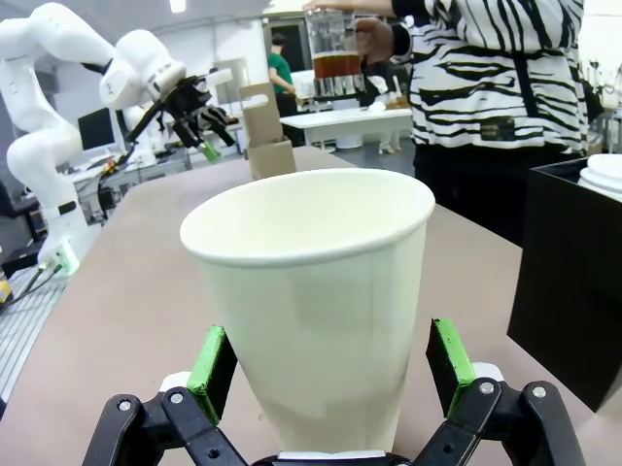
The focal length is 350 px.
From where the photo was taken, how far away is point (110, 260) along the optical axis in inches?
20.37

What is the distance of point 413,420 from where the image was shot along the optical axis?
0.209 metres

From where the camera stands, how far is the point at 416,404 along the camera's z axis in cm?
22.1

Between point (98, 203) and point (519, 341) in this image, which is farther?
point (98, 203)

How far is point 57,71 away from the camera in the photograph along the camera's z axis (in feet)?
15.060

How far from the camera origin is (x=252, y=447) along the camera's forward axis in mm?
206

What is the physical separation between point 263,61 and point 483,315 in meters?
6.441

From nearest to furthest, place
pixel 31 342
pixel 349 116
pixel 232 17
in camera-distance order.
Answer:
pixel 31 342, pixel 349 116, pixel 232 17

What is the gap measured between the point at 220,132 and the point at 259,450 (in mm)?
679

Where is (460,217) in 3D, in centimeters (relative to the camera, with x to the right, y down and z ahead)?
(21.6, -3.4, 48.3)

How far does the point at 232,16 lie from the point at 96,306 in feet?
21.035

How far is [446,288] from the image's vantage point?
0.338 metres

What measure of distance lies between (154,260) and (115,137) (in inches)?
108.73

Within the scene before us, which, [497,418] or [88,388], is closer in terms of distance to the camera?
[497,418]

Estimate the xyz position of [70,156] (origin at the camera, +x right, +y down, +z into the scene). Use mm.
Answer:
(-677, -238, 813)

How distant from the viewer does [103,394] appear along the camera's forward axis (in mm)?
253

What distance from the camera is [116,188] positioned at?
2.112 m

